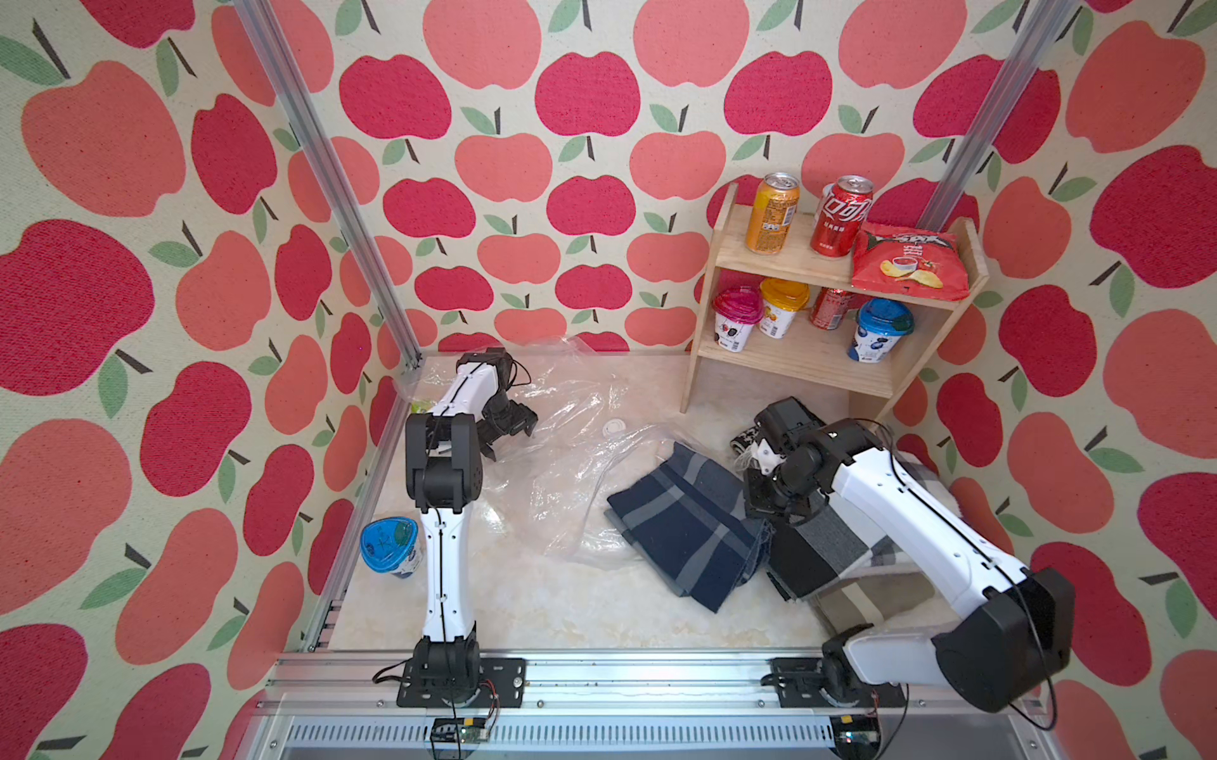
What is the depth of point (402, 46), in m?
0.76
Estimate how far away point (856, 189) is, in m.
0.70
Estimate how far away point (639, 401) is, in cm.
112.8
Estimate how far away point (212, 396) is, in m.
0.64
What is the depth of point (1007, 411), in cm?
78.3
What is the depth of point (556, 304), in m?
1.16
